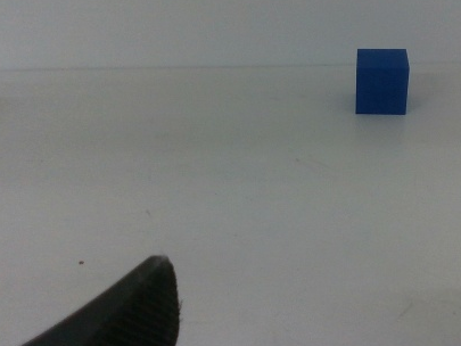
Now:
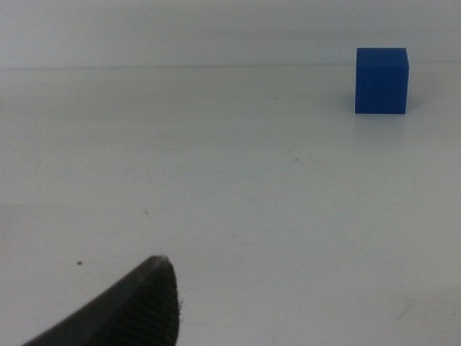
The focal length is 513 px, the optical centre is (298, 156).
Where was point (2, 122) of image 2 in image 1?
[4, 123]
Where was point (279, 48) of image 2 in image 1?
[280, 49]
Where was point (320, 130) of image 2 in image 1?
[321, 130]
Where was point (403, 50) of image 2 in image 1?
[403, 51]
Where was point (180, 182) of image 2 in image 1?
[181, 182]
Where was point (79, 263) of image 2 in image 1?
[80, 263]
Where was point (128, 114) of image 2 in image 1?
[129, 115]
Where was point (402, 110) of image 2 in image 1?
[402, 111]
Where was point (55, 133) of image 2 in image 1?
[56, 134]
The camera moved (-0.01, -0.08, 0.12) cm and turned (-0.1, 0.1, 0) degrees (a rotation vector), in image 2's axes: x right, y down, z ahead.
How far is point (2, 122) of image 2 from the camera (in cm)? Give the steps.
In image 1: (4, 123)
Lens distortion: small
Corrected for the turn = (4, 123) rotated by (0.1, -0.1, 0) degrees = (3, 122)
Parallax in x = 3 - 2 = 1 px, too small to triangulate
Estimated depth ~ 52.9 cm
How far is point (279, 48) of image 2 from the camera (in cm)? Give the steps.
In image 1: (280, 49)
Lens distortion: small
Corrected for the turn = (280, 49) rotated by (0.1, -0.1, 0) degrees = (279, 48)
Parallax in x = 279 - 279 = 0 px, too small to triangulate
Estimated depth ~ 63.6 cm
